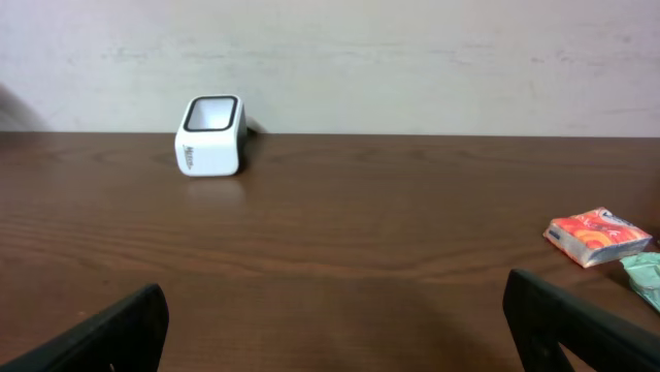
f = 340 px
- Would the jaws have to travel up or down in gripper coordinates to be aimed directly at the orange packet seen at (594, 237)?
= down
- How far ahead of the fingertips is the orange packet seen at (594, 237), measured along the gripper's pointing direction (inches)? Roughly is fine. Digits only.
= 8
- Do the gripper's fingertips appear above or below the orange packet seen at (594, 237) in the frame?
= below
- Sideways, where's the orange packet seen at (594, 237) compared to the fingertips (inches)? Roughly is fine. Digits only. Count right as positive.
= 10
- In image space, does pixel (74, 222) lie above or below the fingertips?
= above
